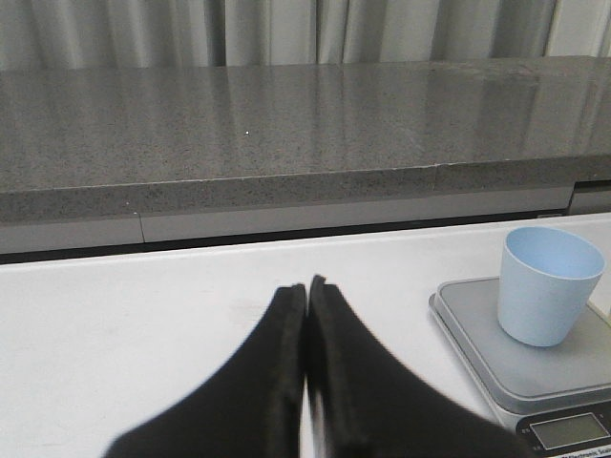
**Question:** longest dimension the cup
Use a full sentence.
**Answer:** Along its longest axis, the cup measures 10.1 cm.

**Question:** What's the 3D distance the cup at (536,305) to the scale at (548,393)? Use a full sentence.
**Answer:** Taking depth into account, the cup at (536,305) and the scale at (548,393) are 6.6 cm apart.

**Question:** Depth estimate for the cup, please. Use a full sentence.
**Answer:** The distance from the camera to the cup comes out to 37.2 cm.

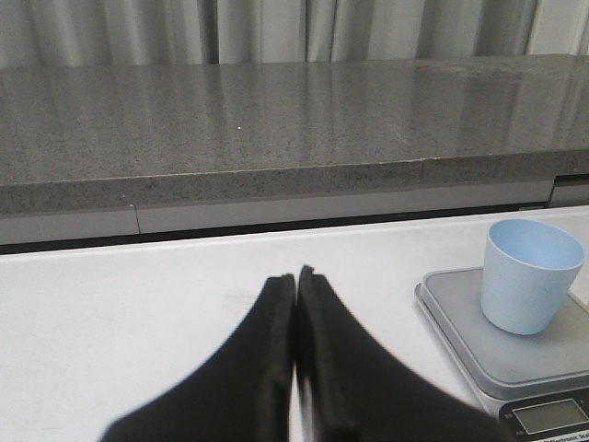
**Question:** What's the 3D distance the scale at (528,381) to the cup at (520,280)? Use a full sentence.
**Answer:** Taking depth into account, the scale at (528,381) and the cup at (520,280) are 7.9 cm apart.

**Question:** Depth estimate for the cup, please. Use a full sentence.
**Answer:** The distance from the camera to the cup comes out to 36.2 cm.

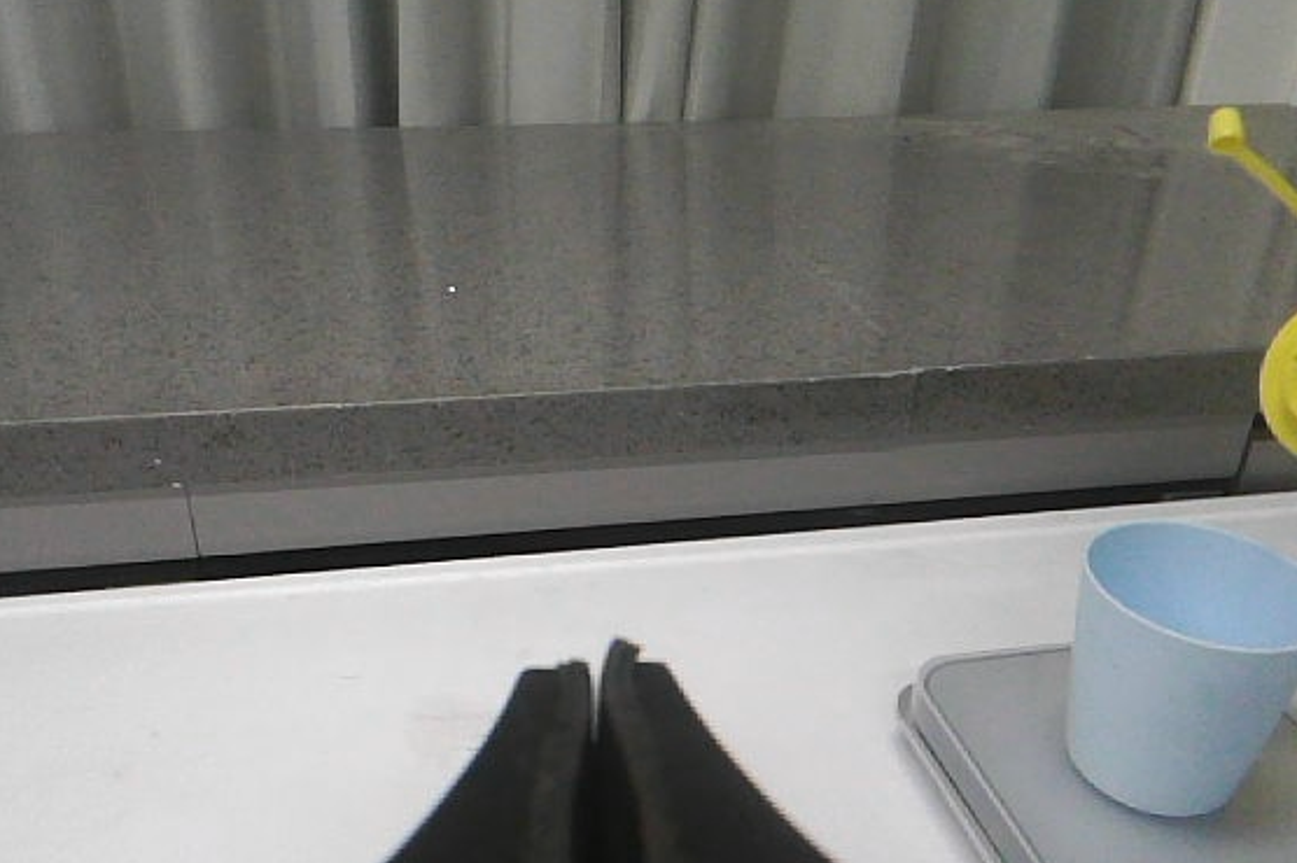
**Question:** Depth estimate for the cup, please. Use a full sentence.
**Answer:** The distance from the camera to the cup comes out to 35.4 cm.

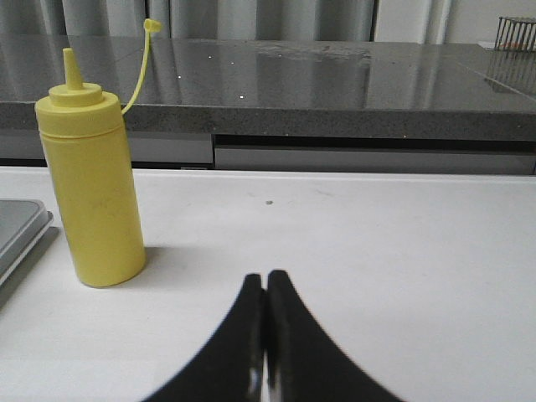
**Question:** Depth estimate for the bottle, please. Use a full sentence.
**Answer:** The distance from the camera to the bottle comes out to 30.7 cm.

